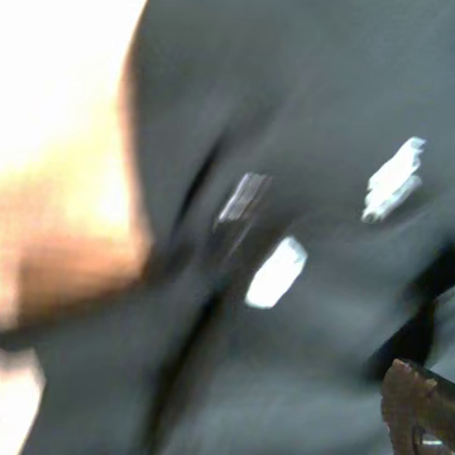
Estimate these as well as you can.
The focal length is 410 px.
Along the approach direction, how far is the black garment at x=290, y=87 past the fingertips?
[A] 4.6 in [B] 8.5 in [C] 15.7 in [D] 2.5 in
A
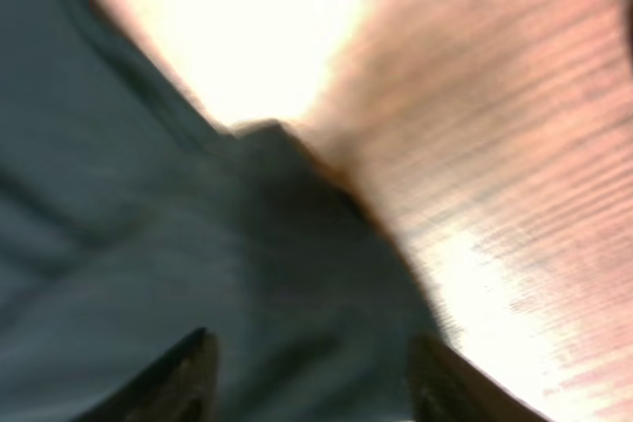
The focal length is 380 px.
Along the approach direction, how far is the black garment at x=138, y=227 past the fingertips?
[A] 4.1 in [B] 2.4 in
B
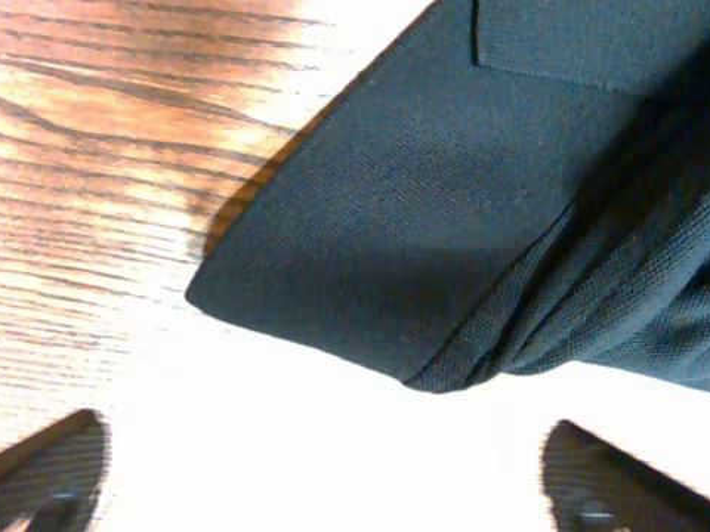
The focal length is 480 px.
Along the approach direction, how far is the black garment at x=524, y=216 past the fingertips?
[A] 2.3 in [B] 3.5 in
A
